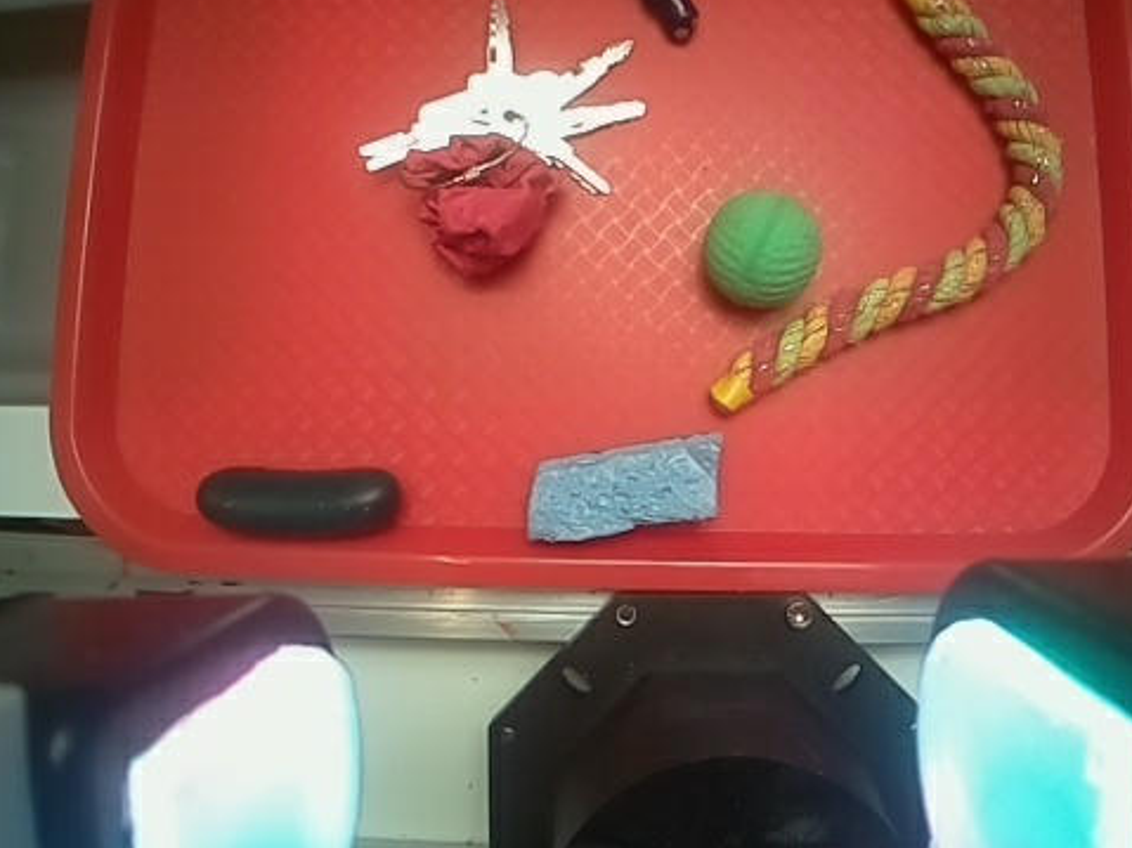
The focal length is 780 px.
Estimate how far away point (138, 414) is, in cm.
29.2
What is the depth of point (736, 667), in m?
0.26
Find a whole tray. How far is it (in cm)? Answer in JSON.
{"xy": [700, 93], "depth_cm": 29.8}
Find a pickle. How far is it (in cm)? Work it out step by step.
Position in the image: (296, 501)
Edges: (199, 504), (400, 504)
Size in pixels = 400 - 199 = 201 px
True size ≈ 7.0 cm
Depth = focal length · true size / size in pixels = 780 · 7.0 / 201 = 27.2 cm
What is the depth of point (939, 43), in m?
0.29
